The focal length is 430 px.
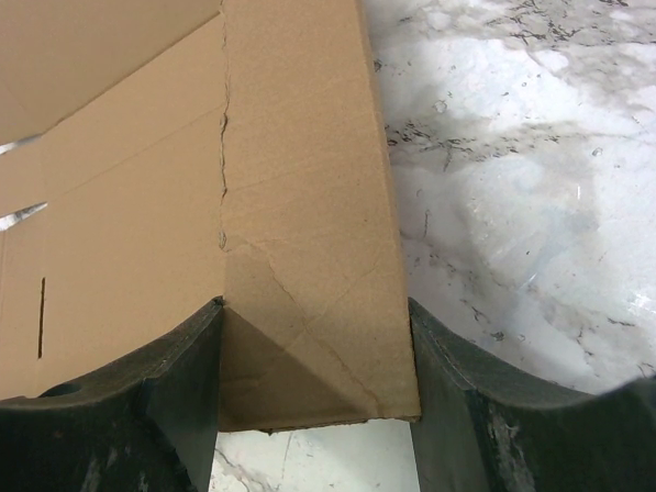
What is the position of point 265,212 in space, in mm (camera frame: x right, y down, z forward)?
(-21, -11, 145)

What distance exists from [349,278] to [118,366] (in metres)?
0.064

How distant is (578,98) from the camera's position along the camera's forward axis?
0.165 m

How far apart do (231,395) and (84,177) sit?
0.241m

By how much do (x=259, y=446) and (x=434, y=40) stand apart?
21.9 centimetres

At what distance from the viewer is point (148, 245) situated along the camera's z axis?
261 mm

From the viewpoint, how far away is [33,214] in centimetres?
32.6

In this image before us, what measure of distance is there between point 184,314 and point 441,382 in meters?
0.186

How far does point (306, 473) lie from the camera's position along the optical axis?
8.25 inches

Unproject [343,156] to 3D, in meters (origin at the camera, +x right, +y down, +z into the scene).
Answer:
(0.005, -0.029, 0.139)

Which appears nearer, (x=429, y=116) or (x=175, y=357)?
(x=175, y=357)

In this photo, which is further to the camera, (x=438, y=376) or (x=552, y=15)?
(x=552, y=15)

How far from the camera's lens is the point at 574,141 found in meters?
0.165

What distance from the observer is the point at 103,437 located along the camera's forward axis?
0.201ft

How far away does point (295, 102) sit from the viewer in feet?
0.501

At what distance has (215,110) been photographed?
0.250 meters

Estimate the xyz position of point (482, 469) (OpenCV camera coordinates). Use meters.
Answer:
(0.022, 0.032, 0.061)

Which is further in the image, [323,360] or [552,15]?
[552,15]

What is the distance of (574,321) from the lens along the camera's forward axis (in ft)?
0.522

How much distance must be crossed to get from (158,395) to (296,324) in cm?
5.5

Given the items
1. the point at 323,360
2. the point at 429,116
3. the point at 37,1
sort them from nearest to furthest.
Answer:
the point at 323,360 < the point at 429,116 < the point at 37,1

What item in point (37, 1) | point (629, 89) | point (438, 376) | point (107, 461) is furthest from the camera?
point (37, 1)

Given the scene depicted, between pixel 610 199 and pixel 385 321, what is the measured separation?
0.341 ft
